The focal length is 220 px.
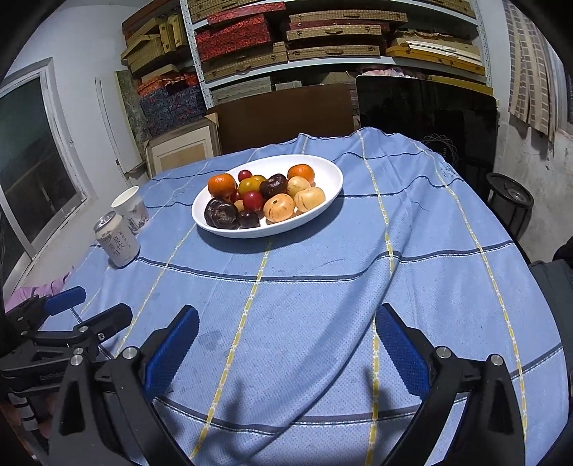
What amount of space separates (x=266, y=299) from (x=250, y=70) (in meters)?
1.35

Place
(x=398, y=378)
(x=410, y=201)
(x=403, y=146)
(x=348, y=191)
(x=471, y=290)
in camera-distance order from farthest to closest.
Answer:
(x=403, y=146) > (x=348, y=191) > (x=410, y=201) > (x=471, y=290) > (x=398, y=378)

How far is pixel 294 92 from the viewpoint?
105.9 centimetres

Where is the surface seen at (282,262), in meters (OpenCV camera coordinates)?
(-0.007, 0.022, 0.266)

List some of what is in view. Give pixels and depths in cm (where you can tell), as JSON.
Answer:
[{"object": "black round stand", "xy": [510, 200]}, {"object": "plate", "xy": [328, 172], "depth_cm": 37.1}]

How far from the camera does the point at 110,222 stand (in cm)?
28.0

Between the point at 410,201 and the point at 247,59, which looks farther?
the point at 247,59

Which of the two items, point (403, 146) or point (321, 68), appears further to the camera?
point (321, 68)

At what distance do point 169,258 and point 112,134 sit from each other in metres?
1.49

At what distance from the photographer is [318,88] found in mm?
1022

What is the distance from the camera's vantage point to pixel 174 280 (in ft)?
0.90

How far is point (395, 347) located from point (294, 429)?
4.52 inches

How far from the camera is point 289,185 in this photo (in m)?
0.32

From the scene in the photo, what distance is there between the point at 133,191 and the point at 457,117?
1.55 meters

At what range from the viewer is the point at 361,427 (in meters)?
0.12

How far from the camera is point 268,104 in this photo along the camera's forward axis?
1119 mm

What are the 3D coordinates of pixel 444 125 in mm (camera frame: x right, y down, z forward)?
(915, -696, 905)

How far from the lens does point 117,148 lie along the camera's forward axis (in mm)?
1102
